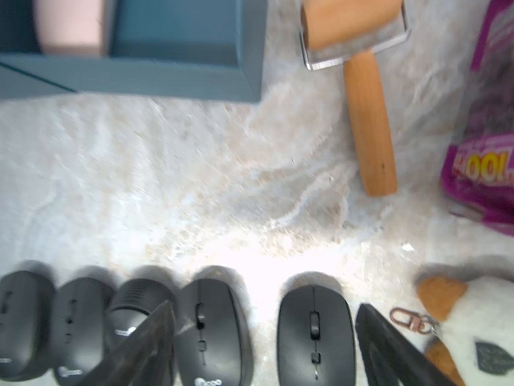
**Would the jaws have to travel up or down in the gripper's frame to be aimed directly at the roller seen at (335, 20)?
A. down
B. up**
B

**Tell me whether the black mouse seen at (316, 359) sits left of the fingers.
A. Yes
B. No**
B

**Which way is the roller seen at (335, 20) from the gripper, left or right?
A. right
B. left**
A

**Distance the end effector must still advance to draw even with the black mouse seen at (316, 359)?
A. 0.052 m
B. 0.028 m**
B

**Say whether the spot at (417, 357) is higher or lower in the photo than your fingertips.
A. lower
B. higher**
A

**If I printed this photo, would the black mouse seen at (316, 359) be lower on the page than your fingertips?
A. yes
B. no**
A

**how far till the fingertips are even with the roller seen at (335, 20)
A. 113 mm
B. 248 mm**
A

